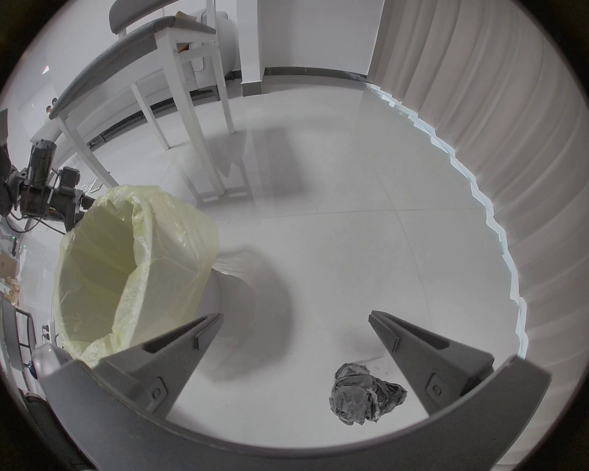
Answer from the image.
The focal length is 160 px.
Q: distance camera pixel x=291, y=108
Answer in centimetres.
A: Roughly 73.8 centimetres.
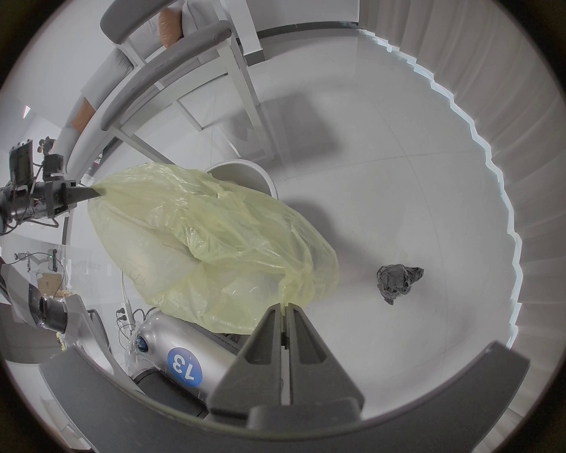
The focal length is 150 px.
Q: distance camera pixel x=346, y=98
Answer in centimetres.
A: Roughly 56.1 centimetres.
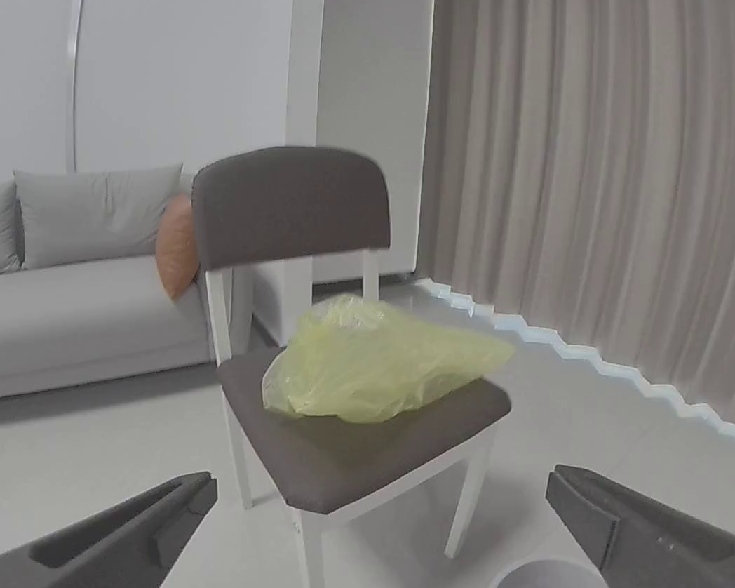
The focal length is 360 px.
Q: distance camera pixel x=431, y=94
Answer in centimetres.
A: Roughly 221.7 centimetres.
